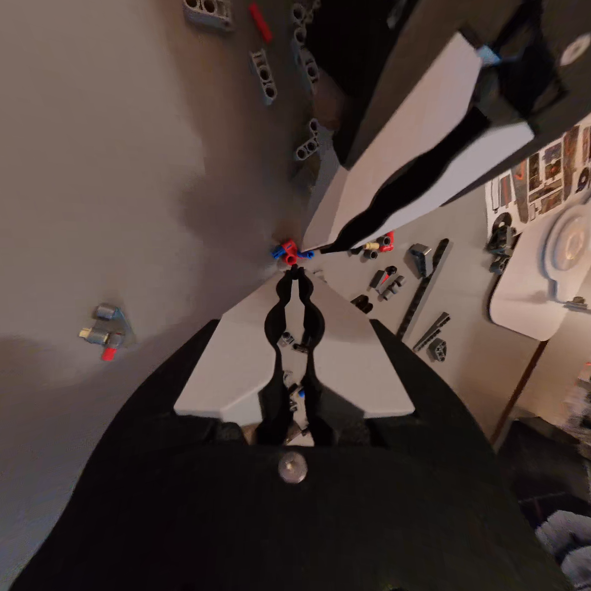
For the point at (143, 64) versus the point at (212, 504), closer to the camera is the point at (212, 504).
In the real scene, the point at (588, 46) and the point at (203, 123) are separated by 15cm, point to point.
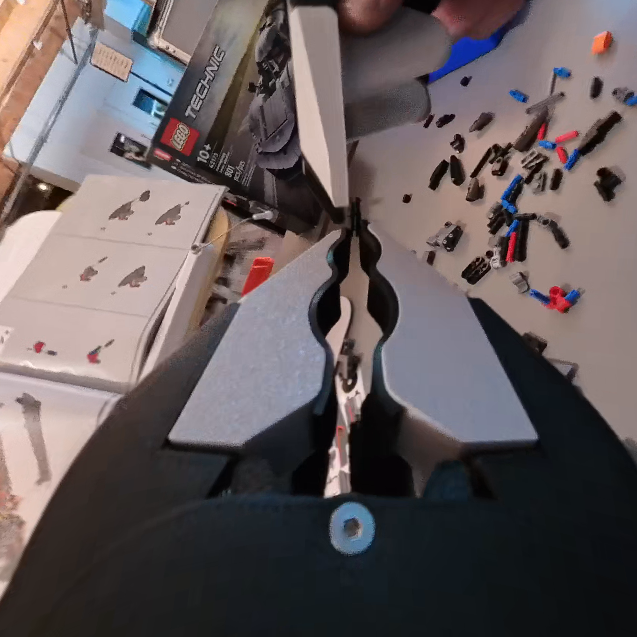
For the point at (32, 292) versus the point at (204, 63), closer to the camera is the point at (32, 292).
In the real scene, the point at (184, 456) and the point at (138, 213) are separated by 45cm, point to point.
